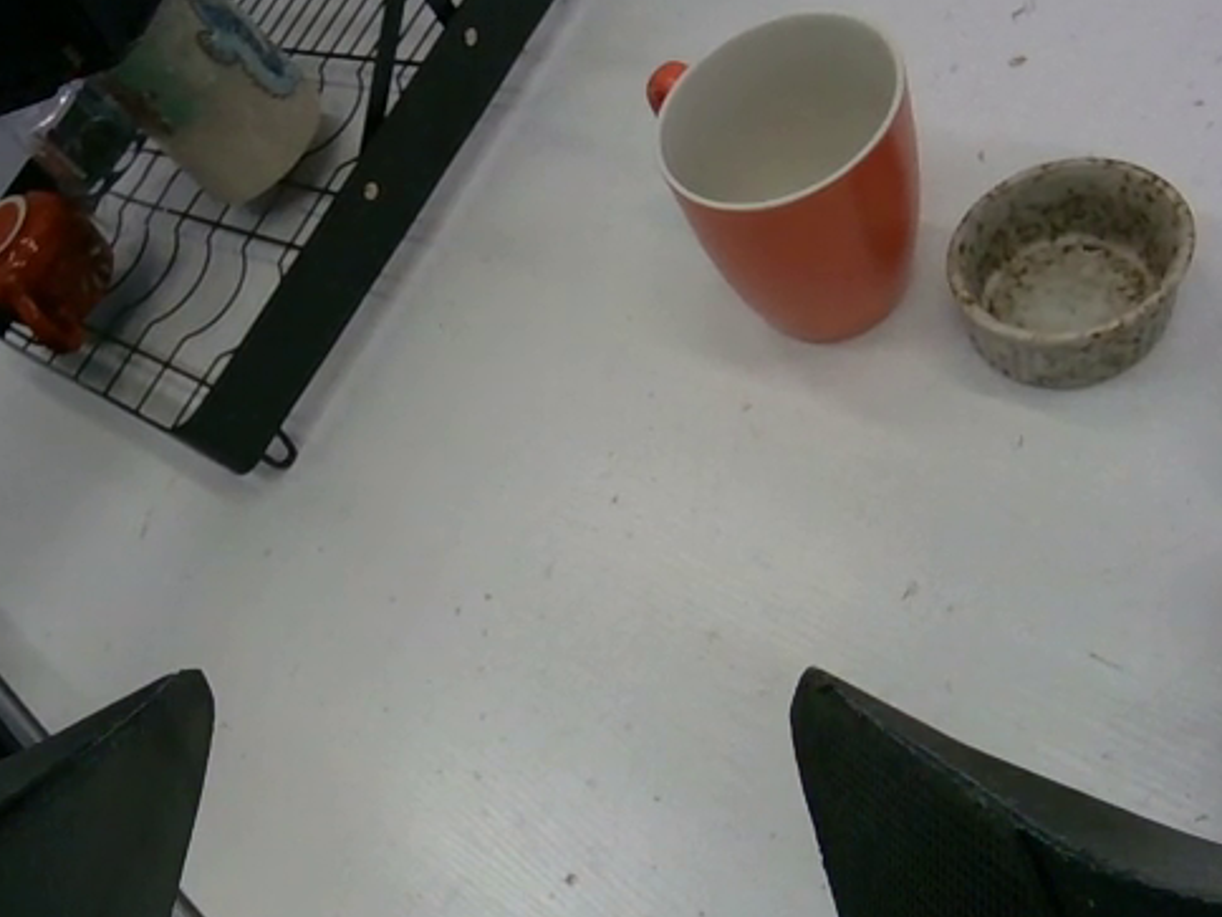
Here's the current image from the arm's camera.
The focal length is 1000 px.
(1) If someone meant to list the glossy orange-red cup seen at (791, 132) and the mug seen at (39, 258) from left to right but mistakenly went right to left, which would they name first, the mug or the glossy orange-red cup?
Solution: the glossy orange-red cup
(2) If objects are stored in an array ordered by image column, with index 0 at the left, which gets index 0: the mug or the glossy orange-red cup?
Solution: the mug
